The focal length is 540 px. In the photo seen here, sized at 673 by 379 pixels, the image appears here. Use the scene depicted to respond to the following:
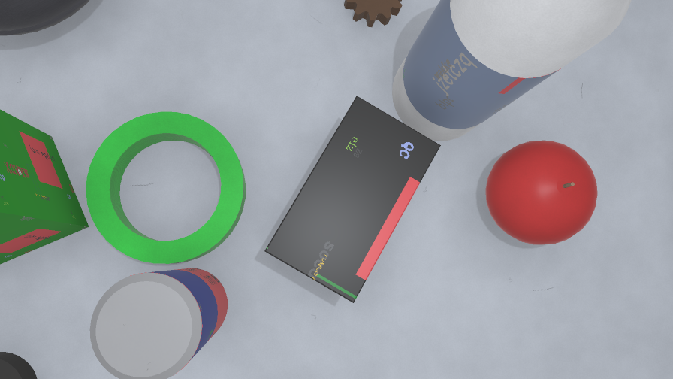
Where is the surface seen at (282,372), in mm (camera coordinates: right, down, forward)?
(-39, 133, 392)

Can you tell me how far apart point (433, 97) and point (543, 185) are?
94mm

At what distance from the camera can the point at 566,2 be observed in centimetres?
22.0

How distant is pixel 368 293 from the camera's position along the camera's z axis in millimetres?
405

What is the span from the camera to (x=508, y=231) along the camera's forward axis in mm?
387

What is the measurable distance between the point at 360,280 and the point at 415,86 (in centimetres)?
13.5

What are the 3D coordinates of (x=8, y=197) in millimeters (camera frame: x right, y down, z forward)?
(-173, 4, 284)

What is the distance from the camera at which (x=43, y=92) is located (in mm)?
400

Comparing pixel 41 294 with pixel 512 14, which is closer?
pixel 512 14

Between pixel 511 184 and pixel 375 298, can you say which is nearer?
pixel 511 184

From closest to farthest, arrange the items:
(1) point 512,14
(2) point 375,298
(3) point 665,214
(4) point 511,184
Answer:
1. (1) point 512,14
2. (4) point 511,184
3. (2) point 375,298
4. (3) point 665,214

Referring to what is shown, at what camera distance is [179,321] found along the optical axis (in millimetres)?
261

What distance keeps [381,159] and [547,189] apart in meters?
0.114

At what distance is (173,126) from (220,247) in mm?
94

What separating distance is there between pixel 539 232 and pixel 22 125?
13.71 inches

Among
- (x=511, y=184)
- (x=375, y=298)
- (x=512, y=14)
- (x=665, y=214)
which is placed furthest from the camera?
(x=665, y=214)

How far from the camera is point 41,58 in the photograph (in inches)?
15.88

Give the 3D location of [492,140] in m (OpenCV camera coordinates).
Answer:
(0.124, -0.039, 0.430)

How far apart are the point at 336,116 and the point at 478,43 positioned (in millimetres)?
171

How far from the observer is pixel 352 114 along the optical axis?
34.1cm

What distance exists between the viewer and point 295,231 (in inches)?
12.93

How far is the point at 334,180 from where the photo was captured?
33.5cm
